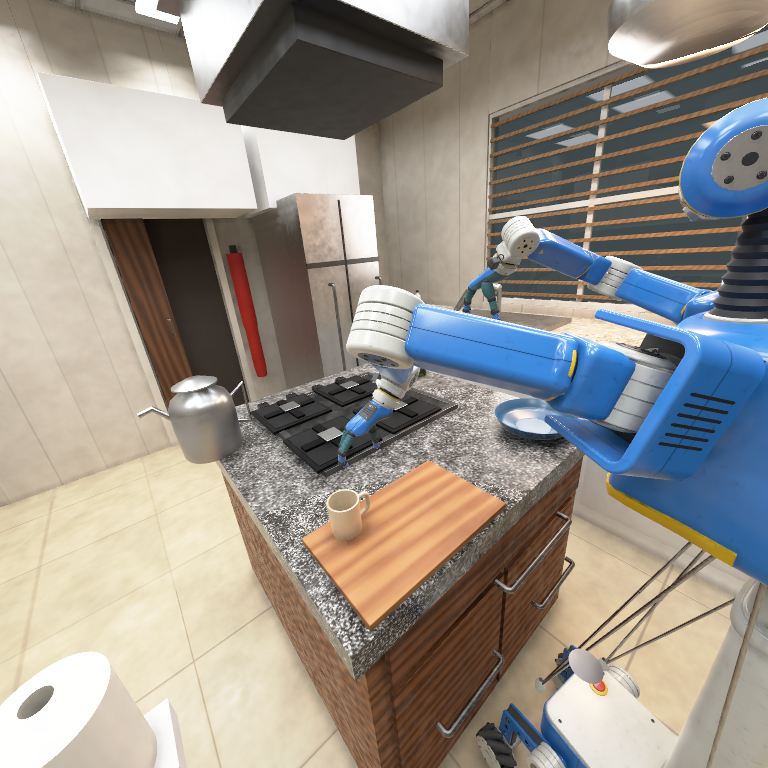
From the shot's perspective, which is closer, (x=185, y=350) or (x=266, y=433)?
(x=266, y=433)

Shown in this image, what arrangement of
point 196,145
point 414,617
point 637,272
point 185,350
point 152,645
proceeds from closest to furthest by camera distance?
point 414,617
point 637,272
point 152,645
point 196,145
point 185,350

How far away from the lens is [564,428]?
462mm

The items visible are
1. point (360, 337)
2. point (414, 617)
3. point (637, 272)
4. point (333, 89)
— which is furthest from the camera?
point (333, 89)

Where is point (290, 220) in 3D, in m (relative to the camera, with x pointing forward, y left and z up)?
(2.545, 0.718, 1.256)

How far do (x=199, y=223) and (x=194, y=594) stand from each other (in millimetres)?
2862

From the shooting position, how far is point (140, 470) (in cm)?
282.5

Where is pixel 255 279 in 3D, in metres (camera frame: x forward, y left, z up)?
(3.285, 1.274, 1.036)

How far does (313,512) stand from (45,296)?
2.884 meters

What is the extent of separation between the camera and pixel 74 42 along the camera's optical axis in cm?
220.1

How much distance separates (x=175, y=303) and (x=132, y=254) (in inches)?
18.87

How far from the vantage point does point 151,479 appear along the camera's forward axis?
269.0 centimetres

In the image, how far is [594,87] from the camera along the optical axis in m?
2.221

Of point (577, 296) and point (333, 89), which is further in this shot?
point (577, 296)

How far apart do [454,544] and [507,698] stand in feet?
3.232

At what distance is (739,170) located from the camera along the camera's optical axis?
0.369m

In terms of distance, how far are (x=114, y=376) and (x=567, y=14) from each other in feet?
13.965

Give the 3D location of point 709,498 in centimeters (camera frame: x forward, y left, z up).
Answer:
(43.8, -43.0, -15.1)

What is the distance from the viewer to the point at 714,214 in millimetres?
401

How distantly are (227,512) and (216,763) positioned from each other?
4.283 feet

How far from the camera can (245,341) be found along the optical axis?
336.7 cm

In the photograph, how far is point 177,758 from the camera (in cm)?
45.3

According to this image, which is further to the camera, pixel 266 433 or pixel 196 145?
pixel 196 145
